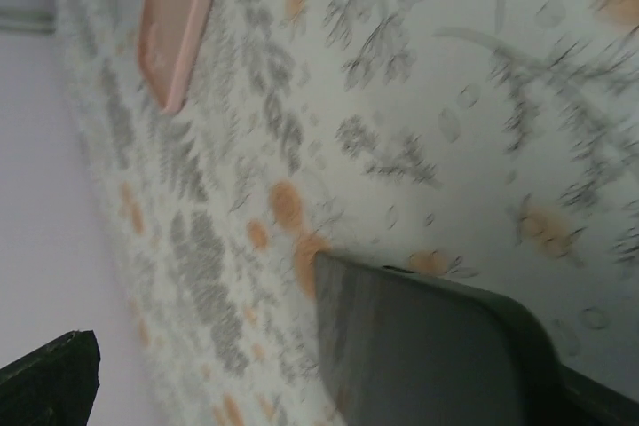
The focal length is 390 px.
Input: Compute the left/right, up/down and forward/back components of the move to the pink case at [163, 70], in the hand frame. Use a full sentence.
Output: The end effector reaches the pink case with its fingertips after moving 93mm left, 44mm up and 258mm forward.
